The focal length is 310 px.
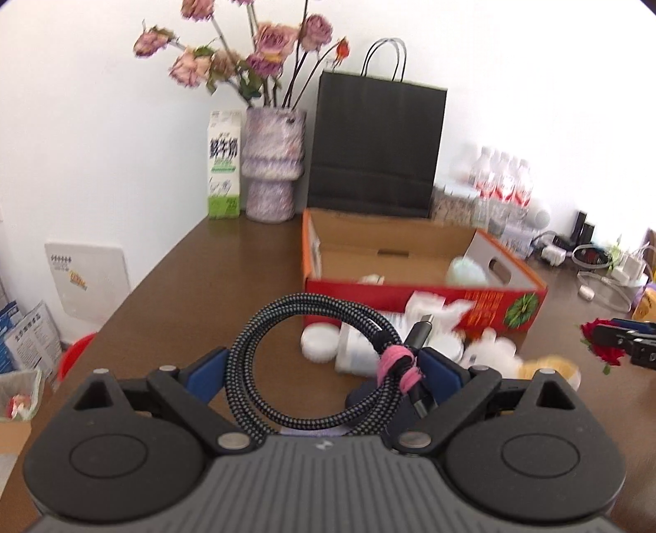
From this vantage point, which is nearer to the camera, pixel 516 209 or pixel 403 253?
pixel 403 253

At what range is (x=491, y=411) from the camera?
8.1cm

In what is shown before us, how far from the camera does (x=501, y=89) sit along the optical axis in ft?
1.939

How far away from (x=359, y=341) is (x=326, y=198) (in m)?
0.407

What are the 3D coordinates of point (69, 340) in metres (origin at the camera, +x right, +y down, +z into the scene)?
(-1.181, 0.328, 1.010)

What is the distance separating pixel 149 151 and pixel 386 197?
61.6 cm

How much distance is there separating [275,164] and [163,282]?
316 millimetres

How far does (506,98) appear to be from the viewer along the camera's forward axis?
600 mm

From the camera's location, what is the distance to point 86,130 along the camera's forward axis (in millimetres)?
632

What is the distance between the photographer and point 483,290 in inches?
13.04

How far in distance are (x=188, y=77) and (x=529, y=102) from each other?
792 mm

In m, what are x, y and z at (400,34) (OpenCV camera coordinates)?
(0.168, -0.536, 0.551)

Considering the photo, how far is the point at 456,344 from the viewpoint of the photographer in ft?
0.991

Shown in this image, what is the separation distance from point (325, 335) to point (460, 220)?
0.469m

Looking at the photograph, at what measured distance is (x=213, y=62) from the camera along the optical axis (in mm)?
477

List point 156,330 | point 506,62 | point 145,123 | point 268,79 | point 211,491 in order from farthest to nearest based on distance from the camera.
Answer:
point 145,123, point 506,62, point 268,79, point 156,330, point 211,491

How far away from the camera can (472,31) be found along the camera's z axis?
52.7 cm

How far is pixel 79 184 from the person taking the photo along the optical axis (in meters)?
0.705

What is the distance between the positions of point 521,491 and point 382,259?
505mm

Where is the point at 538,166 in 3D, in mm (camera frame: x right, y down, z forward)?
(579, -281, 672)

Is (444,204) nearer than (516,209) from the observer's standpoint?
Yes

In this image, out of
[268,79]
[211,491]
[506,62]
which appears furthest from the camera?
[506,62]
